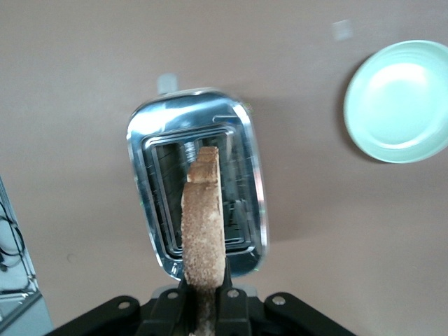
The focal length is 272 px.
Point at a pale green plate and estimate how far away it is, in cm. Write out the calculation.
Location: (399, 102)
Edge pixels: (395, 43), (395, 163)
Span in the image = 163 - 43 = 120 px
Physical span: about 19.7 cm
Distance = focal length * physical span / span in the image = 272 * 19.7 / 120 = 44.7 cm
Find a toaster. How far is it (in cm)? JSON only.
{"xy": [168, 120], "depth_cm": 31.7}
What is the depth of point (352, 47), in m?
0.454
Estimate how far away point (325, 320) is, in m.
0.097
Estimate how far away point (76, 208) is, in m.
0.549
